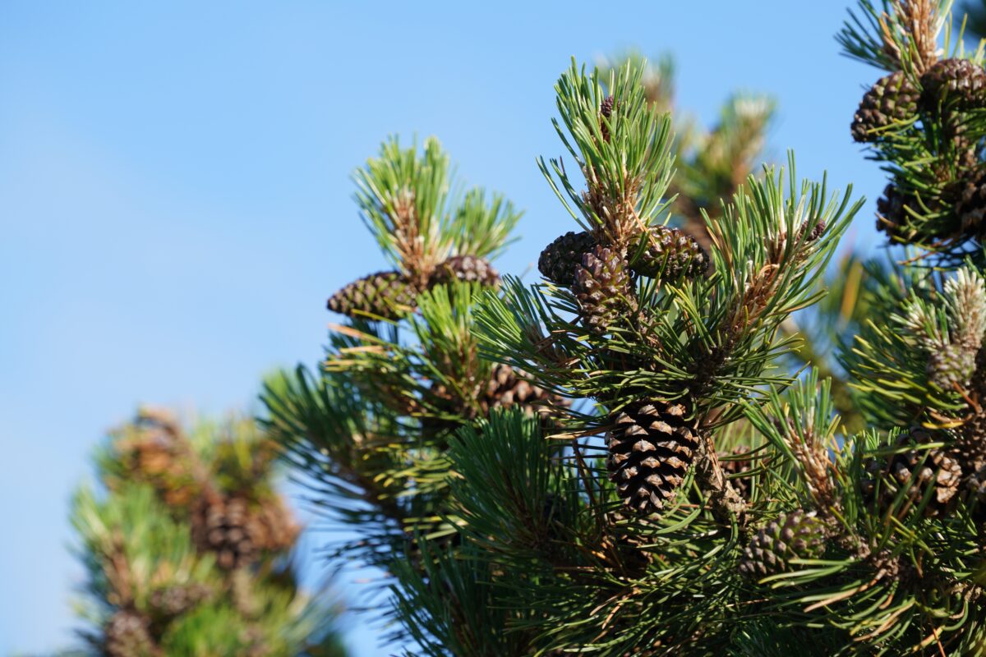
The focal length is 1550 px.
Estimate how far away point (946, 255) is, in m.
0.717
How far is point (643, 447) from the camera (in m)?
0.580
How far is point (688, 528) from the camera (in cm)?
61.3
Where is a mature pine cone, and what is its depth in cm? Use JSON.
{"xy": [651, 452], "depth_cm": 58.4}
